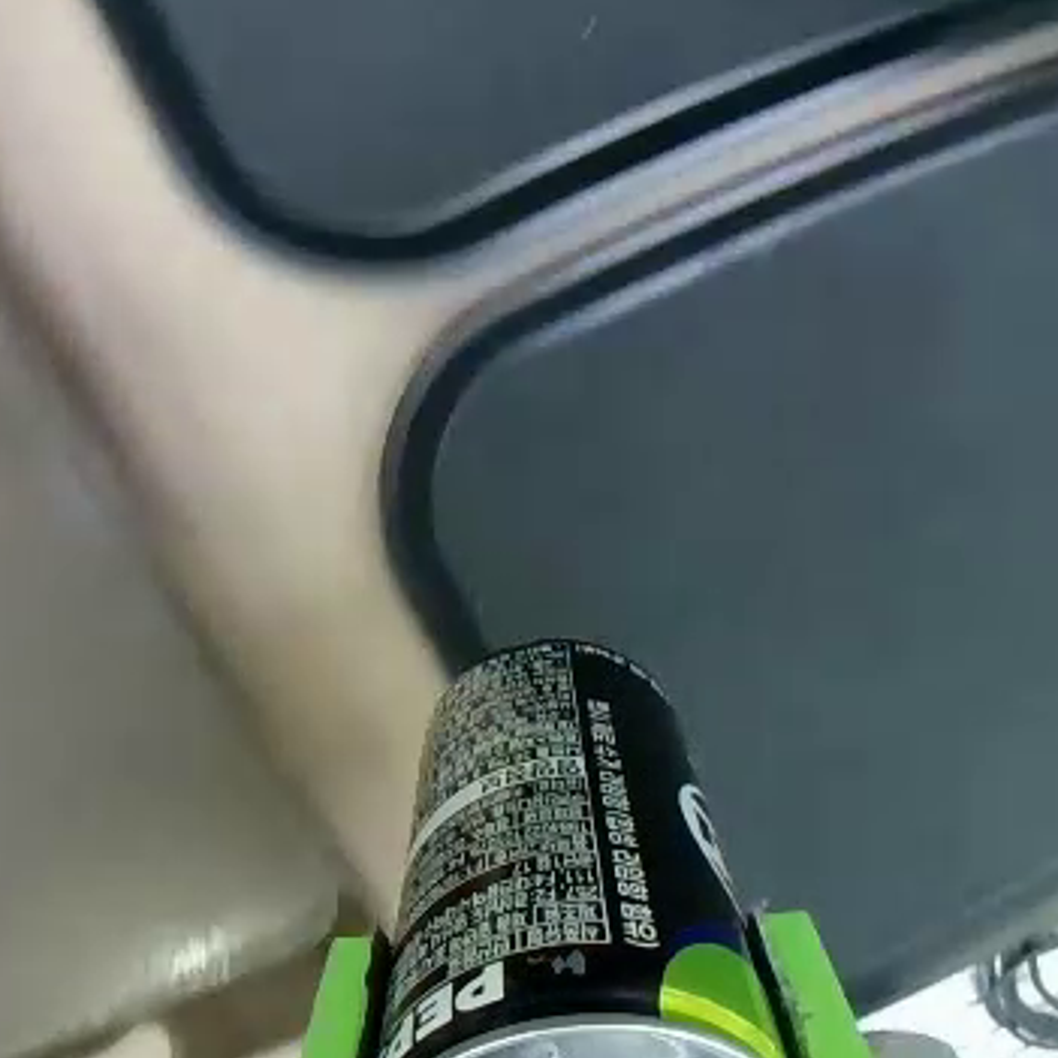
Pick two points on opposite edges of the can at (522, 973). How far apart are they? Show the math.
Physical span: about 4.3 cm
Edges: (390, 973), (758, 973)
Span in the image = 758 - 390 = 368 px
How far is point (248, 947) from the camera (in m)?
0.339
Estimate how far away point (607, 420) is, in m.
0.285
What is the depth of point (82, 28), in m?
0.235
